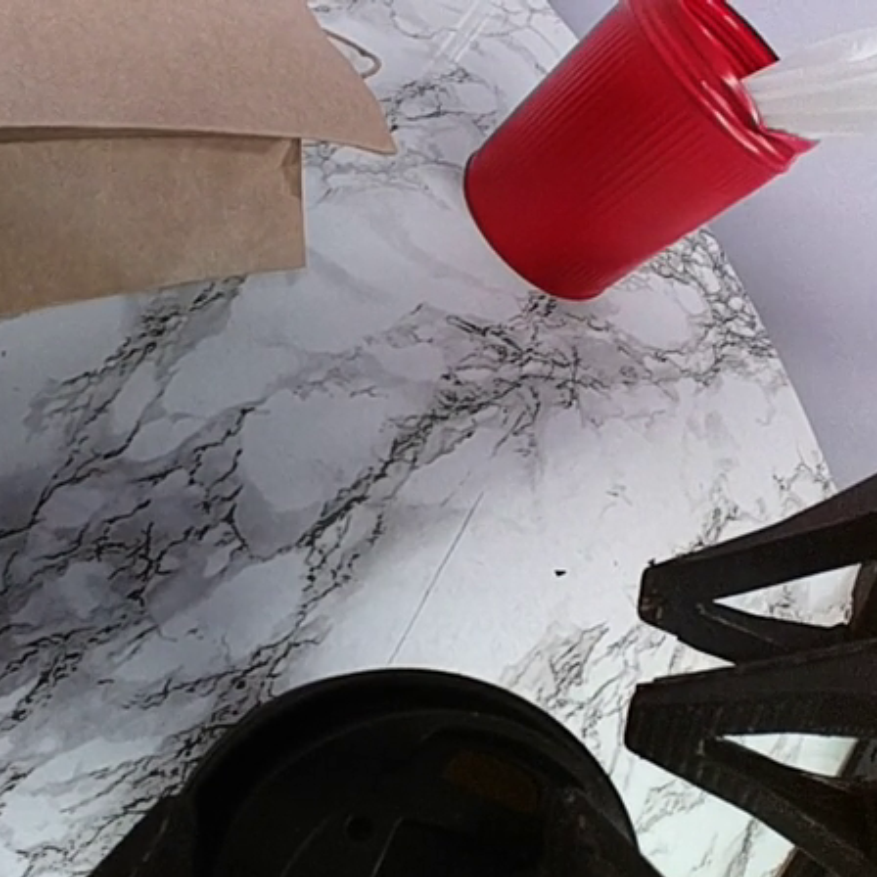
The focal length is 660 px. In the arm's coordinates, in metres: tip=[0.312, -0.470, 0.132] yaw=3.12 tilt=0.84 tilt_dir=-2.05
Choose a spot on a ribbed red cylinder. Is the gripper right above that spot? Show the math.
Ribbed red cylinder: at (641, 138)
Spot straight below the gripper: (370, 826)
Gap right in the image ~ 0.136 m
Gap up in the image ~ 0.226 m
Image right, in the arm's axes = (cos(yaw), sin(yaw)) = (cos(3.12), sin(3.12)) = (-1.000, 0.022)
Image up, in the arm's axes = (-sin(yaw), cos(yaw)) = (-0.022, -1.000)
Move = gap right * image right + gap up * image up = 0.136 * (-1.000, 0.022) + 0.226 * (-0.022, -1.000) = (-0.141, -0.223) m
New position = tip + move = (0.312, -0.470) + (-0.141, -0.223) = (0.171, -0.693) m
Distance to move = sqrt((-0.141)**2 + (-0.223)**2) = 0.264 m
Lined up (within 0.02 m)? 0.264 >= 0.02, so no
